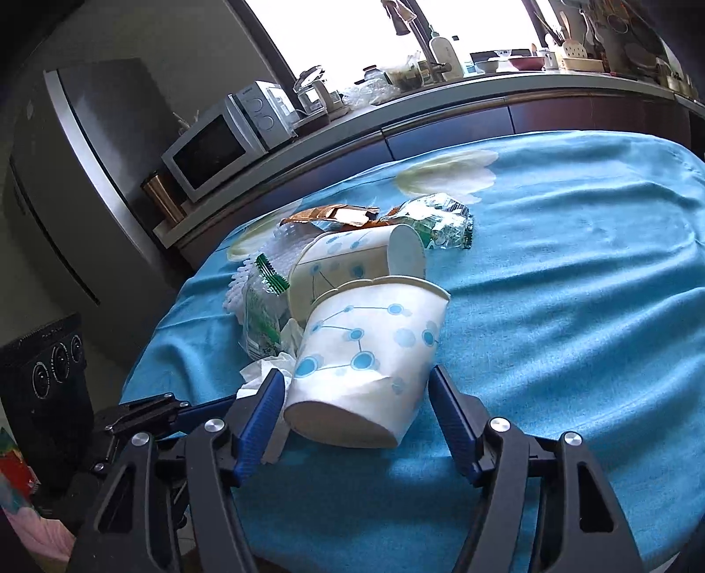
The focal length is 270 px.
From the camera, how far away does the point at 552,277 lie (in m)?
0.136

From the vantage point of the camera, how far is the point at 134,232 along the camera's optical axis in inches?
24.69

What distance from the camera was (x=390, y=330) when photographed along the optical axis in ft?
0.380

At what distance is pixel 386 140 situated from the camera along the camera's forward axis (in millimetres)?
557

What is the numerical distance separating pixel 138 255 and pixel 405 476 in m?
0.927

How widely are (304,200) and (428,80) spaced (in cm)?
87.3

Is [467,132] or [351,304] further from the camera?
[467,132]

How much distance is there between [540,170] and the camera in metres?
0.215

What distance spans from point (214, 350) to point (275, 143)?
748 millimetres

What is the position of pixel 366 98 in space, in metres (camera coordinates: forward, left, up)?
(0.801, -0.048, 0.783)

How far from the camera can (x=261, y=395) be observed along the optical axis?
0.313ft

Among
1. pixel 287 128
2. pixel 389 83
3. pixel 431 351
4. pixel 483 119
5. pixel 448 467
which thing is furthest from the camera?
pixel 389 83

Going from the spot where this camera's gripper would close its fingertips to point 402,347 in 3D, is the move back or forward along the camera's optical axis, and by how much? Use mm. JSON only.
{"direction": "back", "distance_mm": 18}

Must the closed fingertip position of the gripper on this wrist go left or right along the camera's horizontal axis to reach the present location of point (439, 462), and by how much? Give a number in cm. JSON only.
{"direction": "right", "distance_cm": 3.6}

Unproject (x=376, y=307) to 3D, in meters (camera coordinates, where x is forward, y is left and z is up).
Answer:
(0.126, -0.011, -0.001)

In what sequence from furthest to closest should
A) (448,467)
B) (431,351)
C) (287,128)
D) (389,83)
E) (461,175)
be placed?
(389,83) → (287,128) → (461,175) → (431,351) → (448,467)

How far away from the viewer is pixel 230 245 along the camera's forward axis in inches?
18.43

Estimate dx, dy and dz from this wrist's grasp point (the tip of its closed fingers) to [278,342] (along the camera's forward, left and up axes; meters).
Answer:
(0.048, 0.052, 0.012)

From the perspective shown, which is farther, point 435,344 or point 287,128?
point 287,128

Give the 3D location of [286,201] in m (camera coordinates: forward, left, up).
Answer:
(0.665, 0.178, 0.275)

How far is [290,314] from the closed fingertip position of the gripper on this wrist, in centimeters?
7.7

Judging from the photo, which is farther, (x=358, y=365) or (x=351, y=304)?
(x=351, y=304)

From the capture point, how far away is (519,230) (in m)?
0.177

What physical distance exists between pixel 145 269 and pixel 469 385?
3.102 ft

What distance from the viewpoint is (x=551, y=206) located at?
0.176 metres

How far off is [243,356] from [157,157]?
41.95 inches

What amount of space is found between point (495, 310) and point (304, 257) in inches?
5.17
